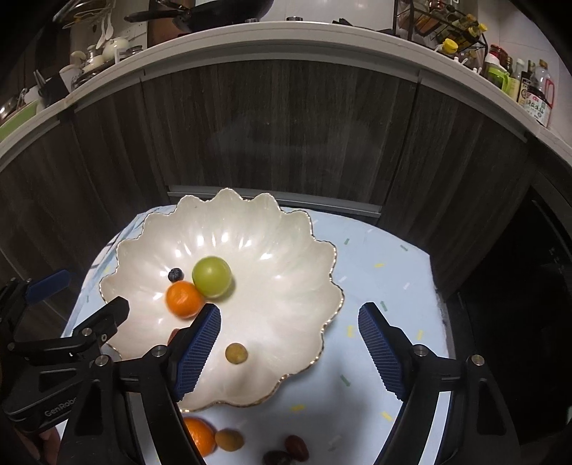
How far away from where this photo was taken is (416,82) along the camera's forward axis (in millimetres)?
272

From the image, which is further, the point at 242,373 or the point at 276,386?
the point at 242,373

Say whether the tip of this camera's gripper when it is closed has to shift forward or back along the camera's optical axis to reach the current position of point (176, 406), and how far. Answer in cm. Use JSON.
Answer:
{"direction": "back", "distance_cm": 8.0}

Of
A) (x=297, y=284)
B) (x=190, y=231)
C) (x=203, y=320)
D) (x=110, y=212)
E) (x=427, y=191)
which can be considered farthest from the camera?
(x=110, y=212)

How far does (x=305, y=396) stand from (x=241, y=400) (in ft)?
0.272

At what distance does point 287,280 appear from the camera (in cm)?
28.0

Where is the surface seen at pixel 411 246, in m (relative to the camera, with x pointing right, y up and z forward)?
(0.202, 0.000, 0.326)

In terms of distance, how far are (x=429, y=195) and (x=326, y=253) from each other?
378 millimetres

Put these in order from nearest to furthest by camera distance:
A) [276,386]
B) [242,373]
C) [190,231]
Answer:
1. [276,386]
2. [242,373]
3. [190,231]

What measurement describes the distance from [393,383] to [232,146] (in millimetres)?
492

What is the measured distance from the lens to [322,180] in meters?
0.477

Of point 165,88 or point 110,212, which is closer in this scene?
point 165,88

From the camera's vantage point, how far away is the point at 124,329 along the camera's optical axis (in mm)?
187

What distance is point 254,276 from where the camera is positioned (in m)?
0.292

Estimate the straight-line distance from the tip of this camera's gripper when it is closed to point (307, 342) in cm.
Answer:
8.5

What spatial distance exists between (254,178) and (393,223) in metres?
0.366

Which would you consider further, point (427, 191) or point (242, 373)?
point (427, 191)

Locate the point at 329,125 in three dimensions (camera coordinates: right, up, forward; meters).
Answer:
(0.078, 0.237, 0.380)

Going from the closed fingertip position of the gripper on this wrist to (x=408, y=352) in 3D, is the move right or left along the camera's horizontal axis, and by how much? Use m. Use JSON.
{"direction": "right", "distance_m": 0.046}

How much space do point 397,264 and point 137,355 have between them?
1.189ft

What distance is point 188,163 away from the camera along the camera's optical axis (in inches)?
18.96

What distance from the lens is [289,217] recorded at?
0.290m

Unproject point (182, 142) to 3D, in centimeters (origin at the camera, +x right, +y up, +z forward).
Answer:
(-25.4, 24.6, 43.9)

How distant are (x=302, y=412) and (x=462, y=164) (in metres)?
0.554

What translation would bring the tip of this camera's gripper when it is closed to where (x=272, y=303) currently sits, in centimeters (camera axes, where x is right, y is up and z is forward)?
(-2.2, -3.4, 13.7)

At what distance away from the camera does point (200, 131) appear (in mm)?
416

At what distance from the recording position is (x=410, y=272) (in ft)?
0.966
